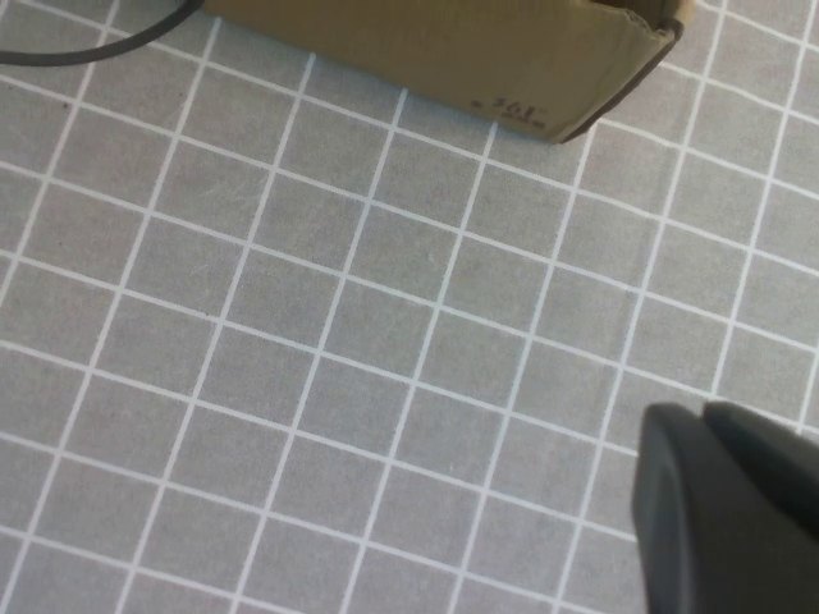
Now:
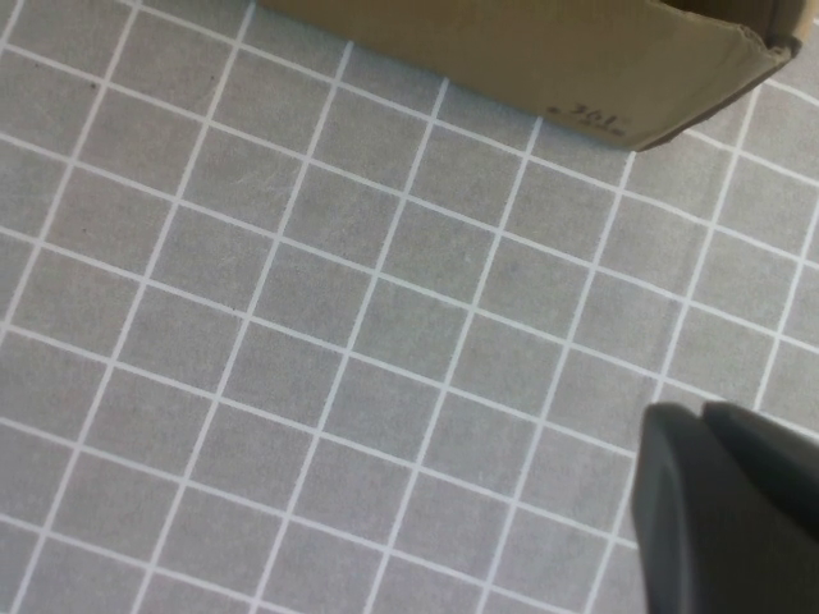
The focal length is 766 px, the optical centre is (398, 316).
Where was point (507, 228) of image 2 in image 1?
[468, 228]
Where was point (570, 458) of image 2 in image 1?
[536, 446]
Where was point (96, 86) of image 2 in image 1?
[68, 106]
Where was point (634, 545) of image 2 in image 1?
[601, 528]
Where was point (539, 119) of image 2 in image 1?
[494, 124]
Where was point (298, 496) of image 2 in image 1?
[275, 493]
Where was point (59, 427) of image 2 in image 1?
[40, 435]
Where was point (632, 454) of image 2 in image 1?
[596, 441]
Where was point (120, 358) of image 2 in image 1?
[98, 366]
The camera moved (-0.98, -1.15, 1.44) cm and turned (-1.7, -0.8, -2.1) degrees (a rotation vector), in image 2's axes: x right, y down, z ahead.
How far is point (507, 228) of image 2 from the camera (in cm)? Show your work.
Same point in image 1: (468, 228)
Lens distortion: small
Corrected for the turn = (468, 228) rotated by (1.7, 0.8, 2.1) degrees = (483, 208)
Parallax in x = 483 - 507 = -24 px
Pixels from centre = 483 - 398 = 85 px
Depth = (focal length * move right - pixels from centre * move ahead) / parallax = (766 * (-0.98) - 85 * 1.44) / (-24) = (-750.68 - 122.4) / (-24) = -873.08 / (-24) = 36.4 cm
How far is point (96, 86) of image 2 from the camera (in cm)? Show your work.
Same point in image 1: (68, 106)
Lens distortion: small
Corrected for the turn = (68, 106) rotated by (1.7, 0.8, 2.1) degrees = (86, 71)
Parallax in y = 71 - 86 = -15 px
Pixels from centre = 71 - 316 = -245 px
Depth = (focal length * move down - pixels from centre * move ahead) / parallax = (766 * (-1.15) - (-245) * 1.44) / (-15) = (-880.9 - (-352.8)) / (-15) = -528.1 / (-15) = 35.2 cm
